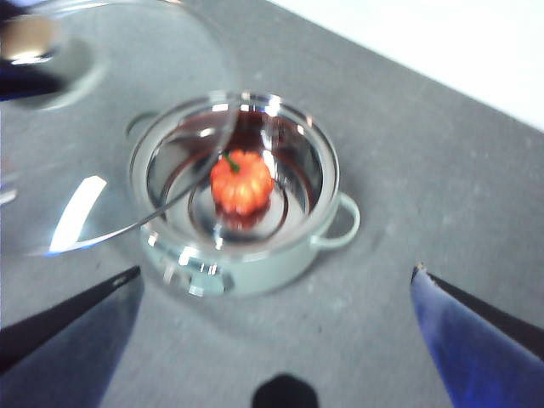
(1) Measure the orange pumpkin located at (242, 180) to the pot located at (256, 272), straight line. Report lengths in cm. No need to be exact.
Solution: 11 cm or so.
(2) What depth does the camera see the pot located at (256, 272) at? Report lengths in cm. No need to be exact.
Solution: Looks like 41 cm.
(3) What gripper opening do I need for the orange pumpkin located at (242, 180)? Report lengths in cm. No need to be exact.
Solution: Around 7 cm across.
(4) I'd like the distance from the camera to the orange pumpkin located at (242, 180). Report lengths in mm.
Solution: 453 mm, roughly.
